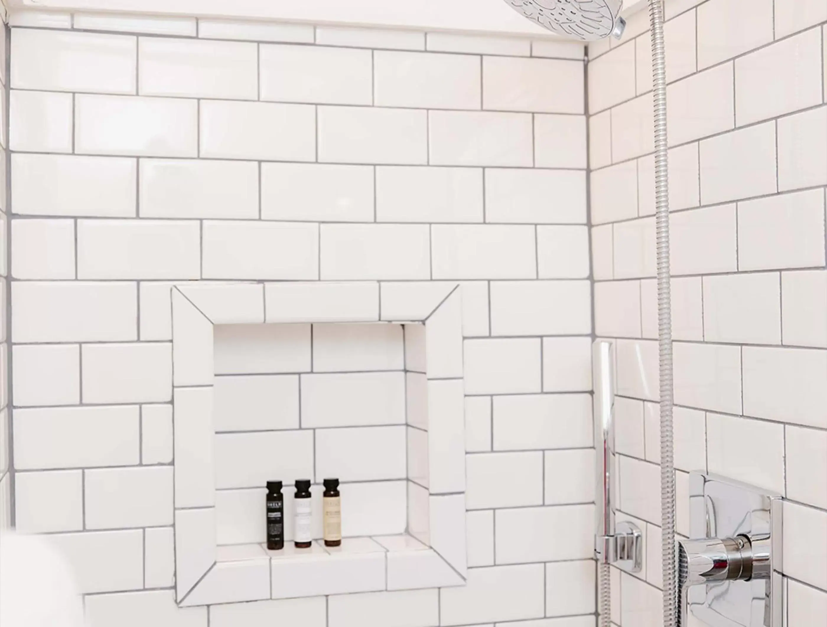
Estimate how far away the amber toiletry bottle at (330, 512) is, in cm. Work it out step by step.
Edge pixels: (331, 478), (332, 546)
Physical size ≈ 10.8 cm
Size in pixels = √((332 - 331)² + (546 - 478)²) = 68 px
Focal length ≈ 940 px
Depth = focal length · physical size / size in pixels = 940 · 10.8 / 68 = 149.3 cm
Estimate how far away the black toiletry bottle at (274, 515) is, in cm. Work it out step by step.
Edge pixels: (274, 480), (274, 550)
Physical size ≈ 10.8 cm
Size in pixels = 550 - 480 = 70 px
Depth = focal length · physical size / size in pixels = 940 · 10.8 / 70 = 145.0 cm
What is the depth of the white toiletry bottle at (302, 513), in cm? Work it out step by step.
Edge pixels: (302, 479), (303, 548)
Physical size ≈ 10.7 cm
Size in pixels = √((303 - 302)² + (548 - 479)²) = 69 px
Depth = focal length · physical size / size in pixels = 940 · 10.7 / 69 = 145.8 cm
